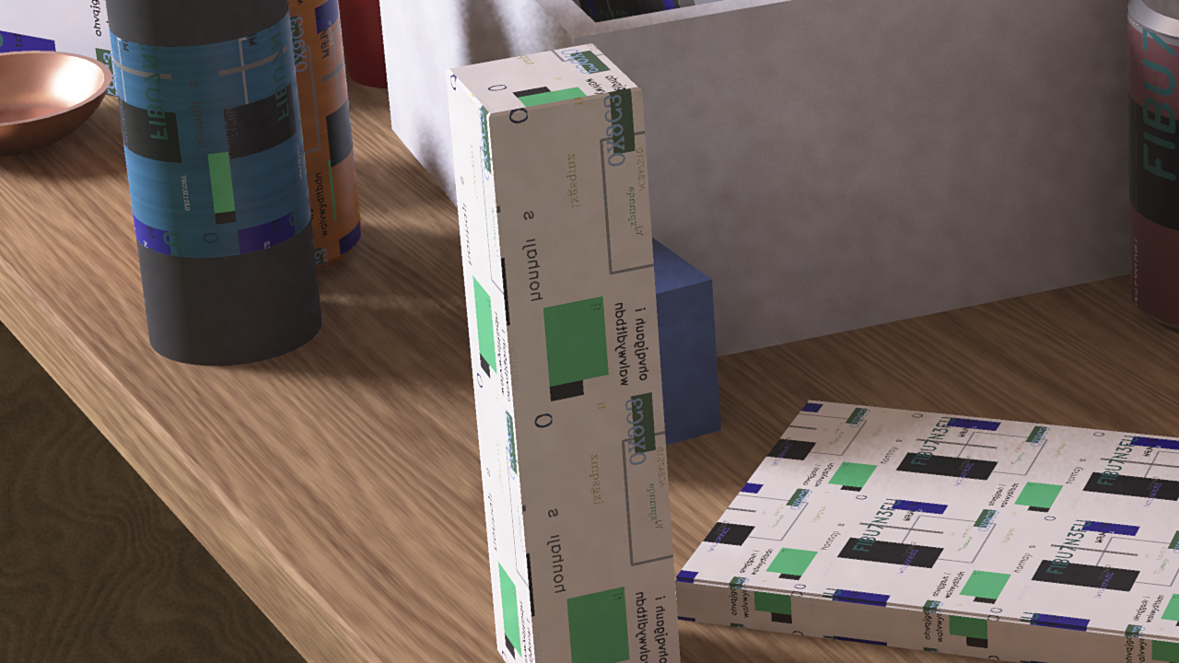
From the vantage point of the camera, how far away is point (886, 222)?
123.1cm

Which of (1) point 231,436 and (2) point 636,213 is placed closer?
(2) point 636,213

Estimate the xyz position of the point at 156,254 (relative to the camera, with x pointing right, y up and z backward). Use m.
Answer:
(-0.146, 0.026, -1.243)

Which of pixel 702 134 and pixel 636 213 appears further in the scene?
pixel 702 134

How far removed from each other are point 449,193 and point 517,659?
0.372 metres

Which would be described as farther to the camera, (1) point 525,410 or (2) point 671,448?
(2) point 671,448

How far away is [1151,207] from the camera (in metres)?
1.208

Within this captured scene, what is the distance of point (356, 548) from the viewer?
112.1 cm

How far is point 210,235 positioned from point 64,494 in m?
0.673

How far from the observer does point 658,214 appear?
1.203m

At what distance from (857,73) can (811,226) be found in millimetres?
54

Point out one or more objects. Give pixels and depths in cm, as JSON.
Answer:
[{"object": "box", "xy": [566, 356], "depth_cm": 98.2}]

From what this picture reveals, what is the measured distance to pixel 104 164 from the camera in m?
1.434

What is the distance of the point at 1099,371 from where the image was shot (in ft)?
3.934

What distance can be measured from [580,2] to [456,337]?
178mm

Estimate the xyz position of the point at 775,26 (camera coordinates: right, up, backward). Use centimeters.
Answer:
(6.0, 9.9, -119.1)

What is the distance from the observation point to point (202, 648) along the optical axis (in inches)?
76.65

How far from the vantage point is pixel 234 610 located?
6.390 feet
